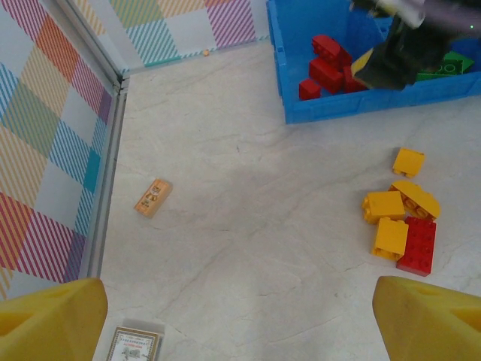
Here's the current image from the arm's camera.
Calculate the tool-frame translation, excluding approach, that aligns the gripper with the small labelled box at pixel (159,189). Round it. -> You'd move 12 centimeters to the left and 14 centimeters down.
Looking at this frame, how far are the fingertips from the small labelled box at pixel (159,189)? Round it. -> Approximately 39 centimeters.
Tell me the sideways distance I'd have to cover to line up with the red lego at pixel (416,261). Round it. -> Something like 21 centimeters to the right.
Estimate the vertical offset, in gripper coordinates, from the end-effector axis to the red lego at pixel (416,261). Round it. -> The gripper's vertical error to the red lego at pixel (416,261), expressed in its own frame, is 16 centimeters down.
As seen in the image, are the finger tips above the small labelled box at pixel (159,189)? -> No.
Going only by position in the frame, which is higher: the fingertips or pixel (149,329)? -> In the frame, the fingertips appear higher than pixel (149,329).
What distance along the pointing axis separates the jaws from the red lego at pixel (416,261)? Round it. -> About 19 centimeters.
